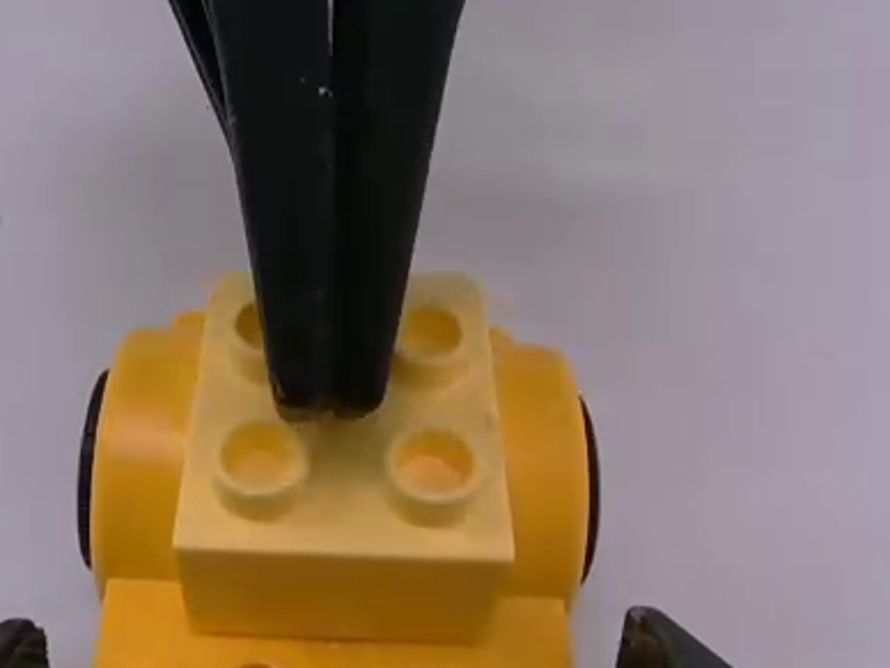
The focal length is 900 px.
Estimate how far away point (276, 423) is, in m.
0.087
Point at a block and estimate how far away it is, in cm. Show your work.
Position in the image: (326, 531)
Opposite edges: (184, 459), (503, 459)
Size in pixels = 503 - 184 = 319 px
Actual size ~ 3.1 cm
Distance from the camera = focal length * actual size / size in pixels = 900 * 3.1 / 319 = 8.7 cm
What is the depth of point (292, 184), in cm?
7.4
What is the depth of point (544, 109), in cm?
19.5
